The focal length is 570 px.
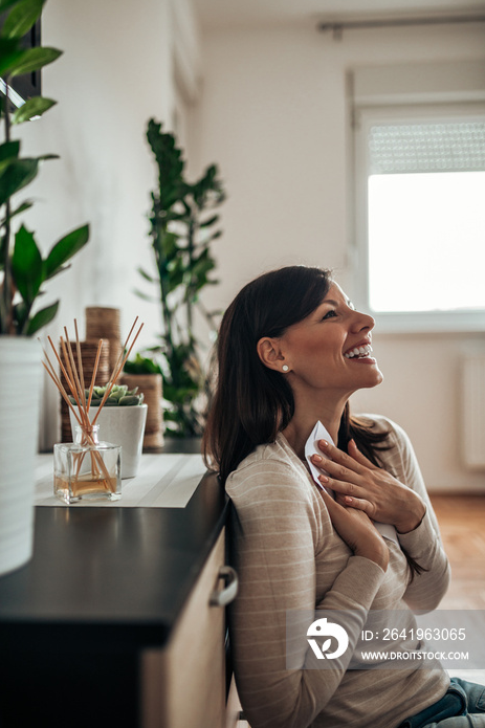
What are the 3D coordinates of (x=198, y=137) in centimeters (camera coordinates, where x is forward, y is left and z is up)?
(386, 30, 153)

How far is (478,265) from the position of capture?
3.90 metres

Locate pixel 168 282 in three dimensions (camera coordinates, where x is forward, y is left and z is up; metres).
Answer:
(2.28, 0.30, 0.33)

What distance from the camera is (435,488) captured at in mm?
3800

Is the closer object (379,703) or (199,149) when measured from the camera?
(379,703)

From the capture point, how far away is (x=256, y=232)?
3.84 meters

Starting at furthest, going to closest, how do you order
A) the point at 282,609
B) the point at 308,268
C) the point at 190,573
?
the point at 308,268 > the point at 282,609 > the point at 190,573

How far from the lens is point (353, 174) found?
3903mm

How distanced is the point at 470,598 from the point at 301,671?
1.76 m

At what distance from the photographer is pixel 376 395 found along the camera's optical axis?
3.83 meters

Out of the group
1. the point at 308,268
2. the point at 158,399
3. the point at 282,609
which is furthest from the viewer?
the point at 158,399

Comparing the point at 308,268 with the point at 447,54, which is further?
the point at 447,54

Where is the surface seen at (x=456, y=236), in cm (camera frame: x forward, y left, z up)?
(390, -147, 88)

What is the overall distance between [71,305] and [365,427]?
3.04ft

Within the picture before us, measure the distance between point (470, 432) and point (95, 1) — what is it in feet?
10.3

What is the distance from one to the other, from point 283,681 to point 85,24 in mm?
1827

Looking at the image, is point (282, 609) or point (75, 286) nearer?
point (282, 609)

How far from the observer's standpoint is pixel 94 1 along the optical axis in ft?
5.97

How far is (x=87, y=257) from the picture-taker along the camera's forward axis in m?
1.78

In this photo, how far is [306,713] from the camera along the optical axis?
0.73 m

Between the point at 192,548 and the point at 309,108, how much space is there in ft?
12.3

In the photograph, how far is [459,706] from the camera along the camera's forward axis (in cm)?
86

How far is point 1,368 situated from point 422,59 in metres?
4.06
